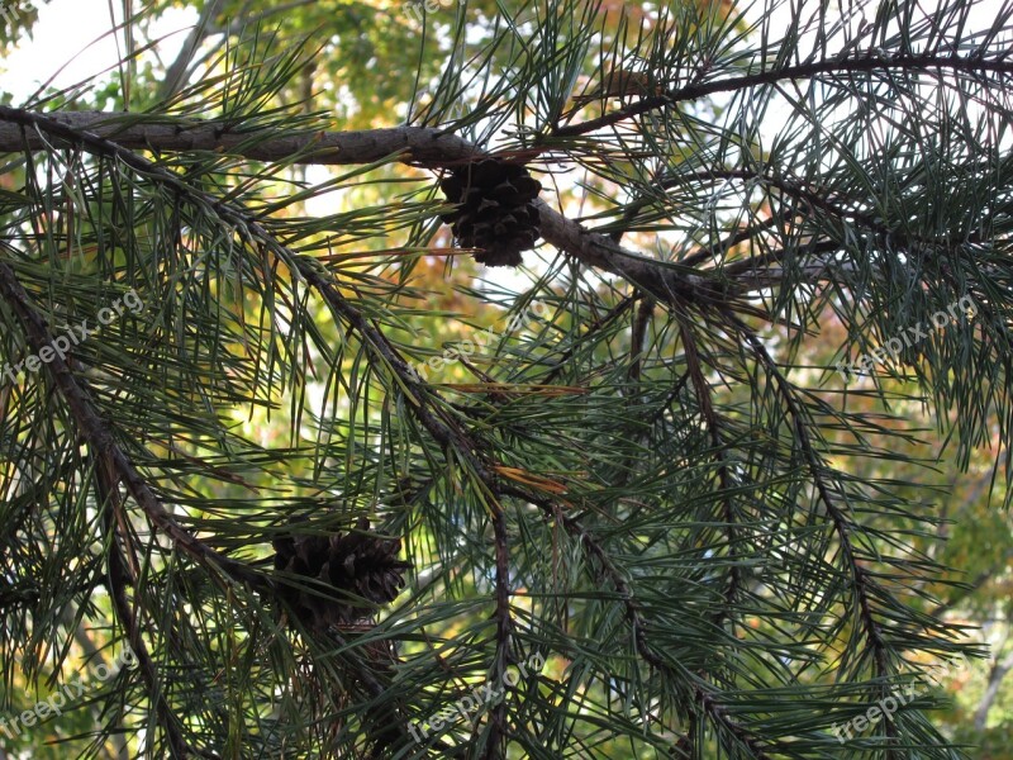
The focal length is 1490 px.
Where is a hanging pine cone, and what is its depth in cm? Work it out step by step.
Pixel: (339, 573)
Opposite edges: (279, 584), (410, 565)
Size in the image = sqrt((410 - 279)**2 + (584 - 565)**2) = 132 px
Real size ~ 5.2 cm
Distance from the camera = focal length * real size / size in the image = 1490 * 5.2 / 132 = 58.7 cm
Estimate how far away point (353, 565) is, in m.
0.581
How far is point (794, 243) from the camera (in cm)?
67.9
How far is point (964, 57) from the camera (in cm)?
65.0
